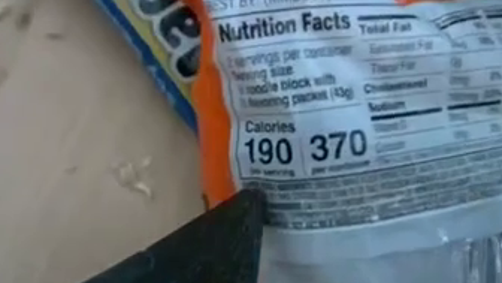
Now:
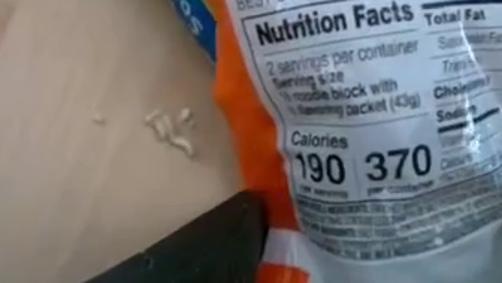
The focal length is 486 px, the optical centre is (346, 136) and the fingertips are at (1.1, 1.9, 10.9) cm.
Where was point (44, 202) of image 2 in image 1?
[20, 237]
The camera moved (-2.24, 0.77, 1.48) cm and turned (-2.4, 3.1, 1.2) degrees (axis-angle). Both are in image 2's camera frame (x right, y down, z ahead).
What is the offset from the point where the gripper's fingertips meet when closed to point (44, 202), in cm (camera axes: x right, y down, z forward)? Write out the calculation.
Same point in image 1: (20, 237)
Lens distortion: small
Corrected for the turn = (20, 237) rotated by (2.4, -3.1, -1.2) degrees = (-15, 227)
Disparity in x = -15 - 44 = -59 px
Pixels from centre = -15 - 346 = -361 px
Depth = (focal length × move right - pixels from centre × move ahead) / disparity = (486 × (-2.24) - (-361) × 1.48) / (-59) = (-1088.64 - (-534.28)) / (-59) = -554.36 / (-59) = 9.4 cm
Right of the camera = (x - centre x) × depth / focal length = (44 - 346) × 9.4 / 486 = -5.8 cm
Down from the camera = (y - centre y) × depth / focal length = (202 - 136) × 9.4 / 486 = 1.3 cm
From the fingertips = (right, down, depth) - fingertips = (-5.8, 1.3, 9.4) - (1.1, 1.9, 10.9) = (-6.9, -0.6, -1.5) cm
If I closed now, would that point be between the fingertips? no
